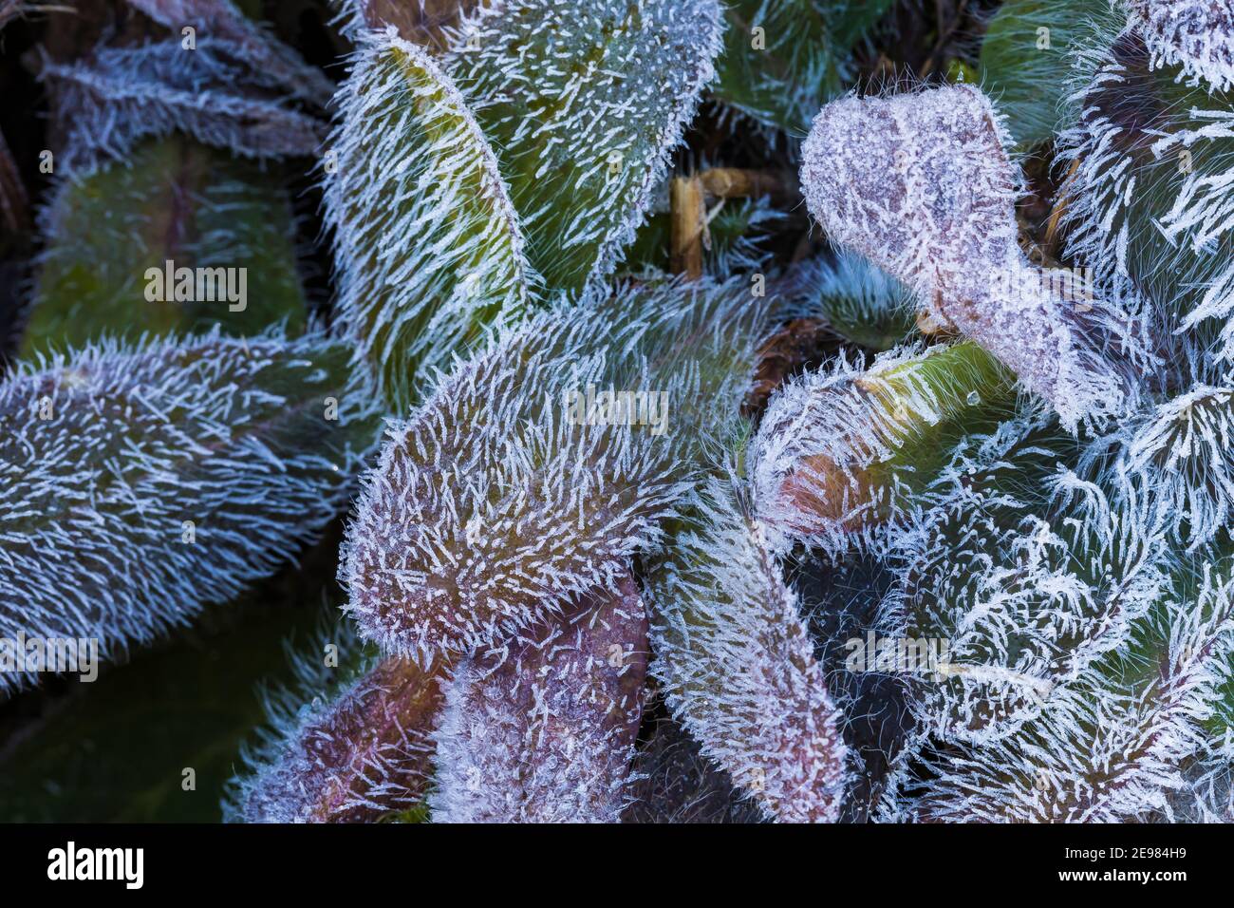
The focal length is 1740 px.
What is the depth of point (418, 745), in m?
0.122
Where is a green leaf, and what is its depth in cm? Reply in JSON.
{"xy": [419, 221], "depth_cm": 11.7}
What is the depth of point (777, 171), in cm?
13.9
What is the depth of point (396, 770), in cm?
12.1
